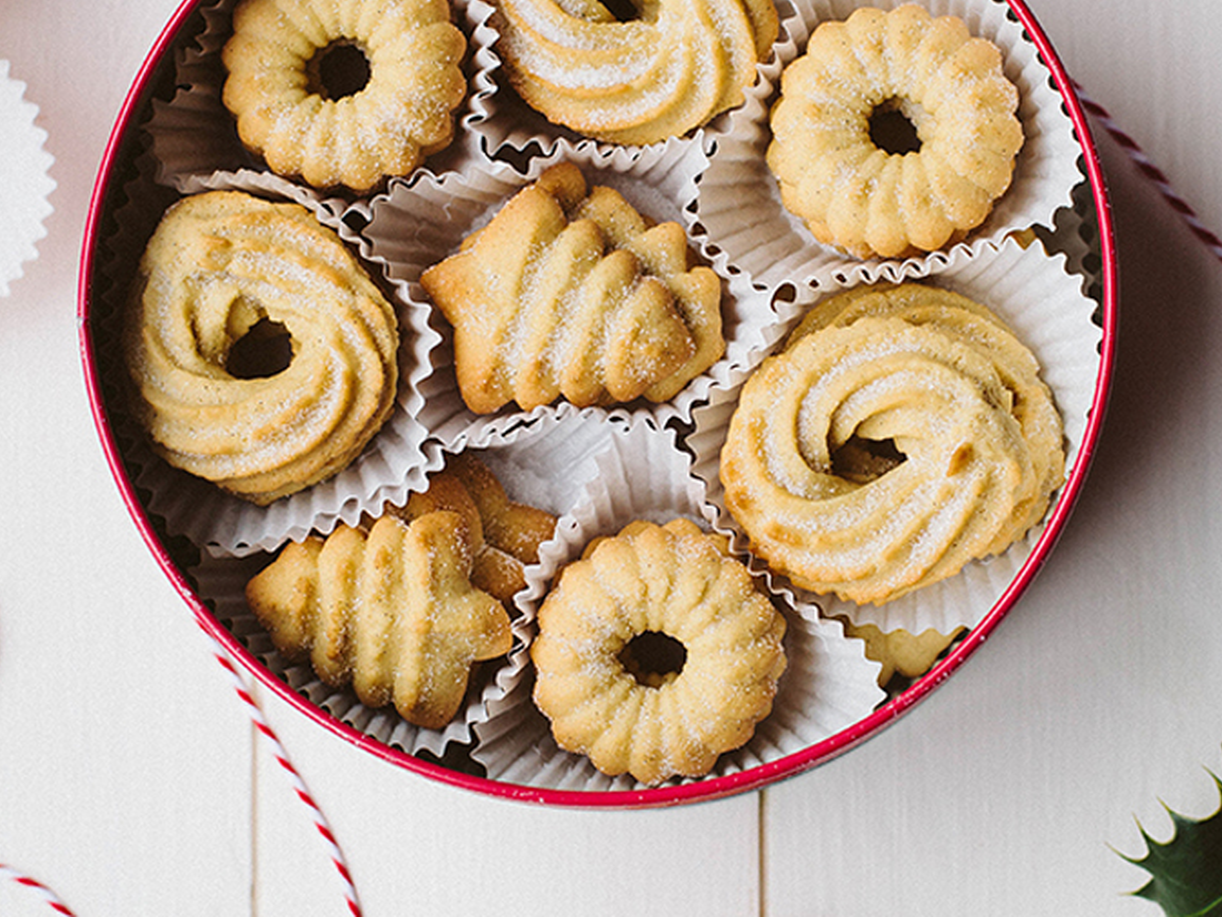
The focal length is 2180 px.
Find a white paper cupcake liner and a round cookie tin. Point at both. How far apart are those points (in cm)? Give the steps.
White paper cupcake liner: at (1061, 364), depth: about 40.7 cm
Round cookie tin: at (711, 217), depth: about 42.2 cm
Difference in the image plane: about 7.0 cm
Depth difference = 42.2 - 40.7 = 1.5 cm
Total distance = sqrt(difference in the image plane^2 + depth difference^2) = sqrt(7.0^2 + 1.5^2) = 7.2 cm
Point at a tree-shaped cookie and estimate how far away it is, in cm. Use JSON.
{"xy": [577, 301], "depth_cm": 40.9}
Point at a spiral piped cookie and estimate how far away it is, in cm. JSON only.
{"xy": [891, 443], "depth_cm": 42.7}
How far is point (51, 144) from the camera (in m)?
0.451
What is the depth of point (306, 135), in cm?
41.7
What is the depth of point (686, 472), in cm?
41.7
